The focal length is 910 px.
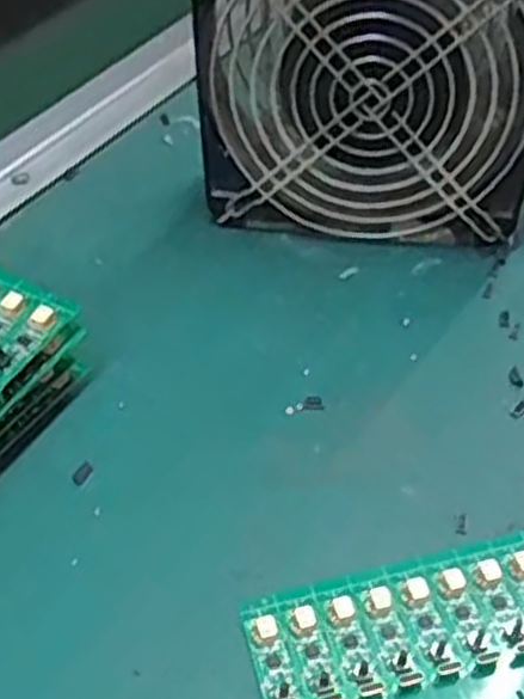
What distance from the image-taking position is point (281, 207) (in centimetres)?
46.0

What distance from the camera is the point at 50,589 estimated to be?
0.326 meters

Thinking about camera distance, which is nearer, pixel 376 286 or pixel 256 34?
pixel 256 34

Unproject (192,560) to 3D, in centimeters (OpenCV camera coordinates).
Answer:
(-2.6, 8.0, 33.8)

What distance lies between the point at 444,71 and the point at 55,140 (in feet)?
0.673

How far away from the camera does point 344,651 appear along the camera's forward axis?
0.999 ft

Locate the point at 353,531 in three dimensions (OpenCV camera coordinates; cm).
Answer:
(3.6, 7.0, 34.5)

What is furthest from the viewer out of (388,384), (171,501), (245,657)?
(388,384)

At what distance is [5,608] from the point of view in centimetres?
32.1

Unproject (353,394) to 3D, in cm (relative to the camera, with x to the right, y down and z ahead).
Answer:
(4.0, 2.0, 39.5)

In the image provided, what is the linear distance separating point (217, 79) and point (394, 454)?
0.588 ft

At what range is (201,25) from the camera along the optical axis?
41.0 centimetres

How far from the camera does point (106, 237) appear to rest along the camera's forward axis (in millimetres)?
472

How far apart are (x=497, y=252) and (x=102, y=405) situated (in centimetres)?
20.7

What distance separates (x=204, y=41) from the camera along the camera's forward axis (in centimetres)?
41.4

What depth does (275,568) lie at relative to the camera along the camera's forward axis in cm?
33.5

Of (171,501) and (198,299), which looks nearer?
(171,501)

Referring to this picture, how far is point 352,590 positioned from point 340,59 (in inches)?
8.67

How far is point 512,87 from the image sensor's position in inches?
16.03

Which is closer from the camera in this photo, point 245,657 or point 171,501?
point 245,657

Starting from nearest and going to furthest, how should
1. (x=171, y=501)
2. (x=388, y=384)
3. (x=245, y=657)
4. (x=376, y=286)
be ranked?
(x=245, y=657) < (x=171, y=501) < (x=388, y=384) < (x=376, y=286)

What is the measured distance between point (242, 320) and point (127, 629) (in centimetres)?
16.3

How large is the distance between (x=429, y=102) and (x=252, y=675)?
0.833 feet
